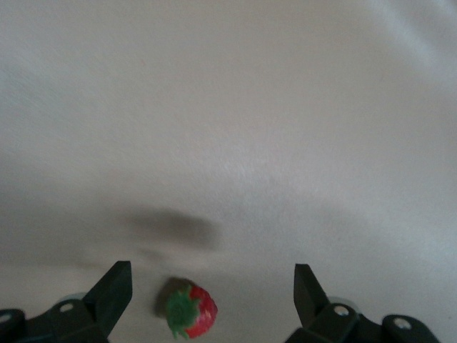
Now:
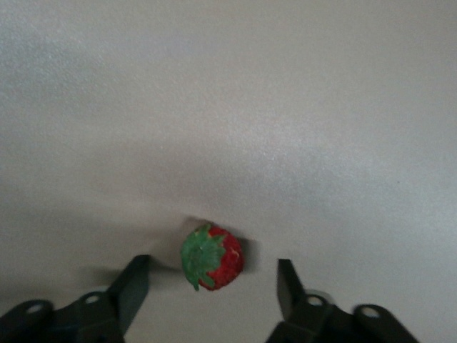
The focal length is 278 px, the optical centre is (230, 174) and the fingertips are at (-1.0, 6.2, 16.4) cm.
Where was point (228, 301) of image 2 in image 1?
out of view
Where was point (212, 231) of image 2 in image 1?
[192, 294]
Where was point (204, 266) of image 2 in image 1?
[183, 323]
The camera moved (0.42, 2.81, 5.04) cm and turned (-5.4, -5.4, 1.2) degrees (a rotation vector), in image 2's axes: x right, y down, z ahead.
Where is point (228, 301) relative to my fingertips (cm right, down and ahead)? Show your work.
Match in image 1: out of view, so can't triangulate
Estimated depth: about 16.3 cm
Right of the camera = (x - centre x) * depth / focal length = (228 - 230) * 16.3 / 278 = -0.1 cm
Down from the camera = (y - centre y) * depth / focal length = (301 - 174) * 16.3 / 278 = 7.4 cm
From the fingertips = (right, down, depth) - fingertips = (-0.1, 7.4, 16.3) - (-1.0, 6.2, 16.4) = (0.9, 1.2, -0.1) cm
If I closed now, would that point be between the fingertips? maybe
